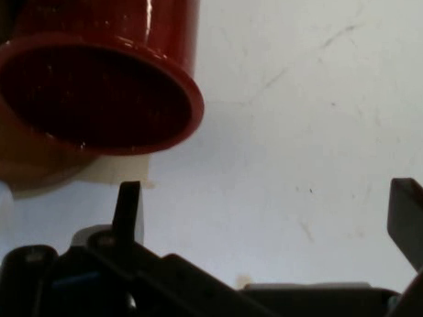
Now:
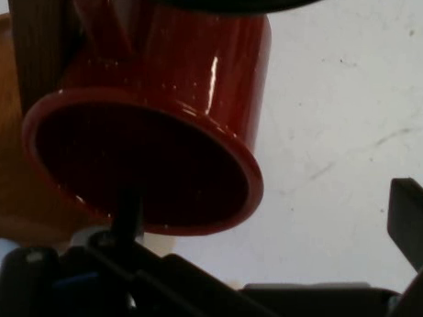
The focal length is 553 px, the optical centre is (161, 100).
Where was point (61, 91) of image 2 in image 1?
[8, 42]
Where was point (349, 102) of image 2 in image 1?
[295, 10]
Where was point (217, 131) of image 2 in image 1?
[154, 58]
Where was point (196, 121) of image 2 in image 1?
[135, 51]
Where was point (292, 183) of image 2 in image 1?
[249, 93]
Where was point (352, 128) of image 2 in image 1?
[301, 34]
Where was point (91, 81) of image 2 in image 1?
[34, 30]
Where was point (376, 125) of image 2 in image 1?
[323, 27]
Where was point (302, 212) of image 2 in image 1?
[261, 117]
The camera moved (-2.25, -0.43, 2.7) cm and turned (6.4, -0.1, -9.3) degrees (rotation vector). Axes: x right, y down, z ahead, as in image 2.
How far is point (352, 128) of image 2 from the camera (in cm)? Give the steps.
Match in image 1: (301, 34)
Lens distortion: small
With the camera's turn undone = (301, 34) rotated by (-6.4, 0.1, 9.3) degrees = (305, 119)
Parallax in x = 305 - 352 = -47 px
Pixels from centre = 305 - 161 = 144 px
Depth = (focal length * move right - pixels from centre * move ahead) / parallax = (553 * (-2.25) - 144 * 2.7) / (-47) = (-1244.25 - 388.8) / (-47) = -1633.05 / (-47) = 34.7 cm
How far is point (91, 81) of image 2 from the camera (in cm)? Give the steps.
Match in image 1: (34, 30)
Lens distortion: small
With the camera's turn undone = (34, 30) rotated by (-6.4, 0.1, 9.3) degrees = (44, 73)
Parallax in x = 44 - 91 = -47 px
Pixels from centre = 44 - 161 = -117 px
Depth = (focal length * move right - pixels from centre * move ahead) / parallax = (553 * (-2.25) - (-117) * 2.7) / (-47) = (-1244.25 - (-315.9)) / (-47) = -928.35 / (-47) = 19.8 cm
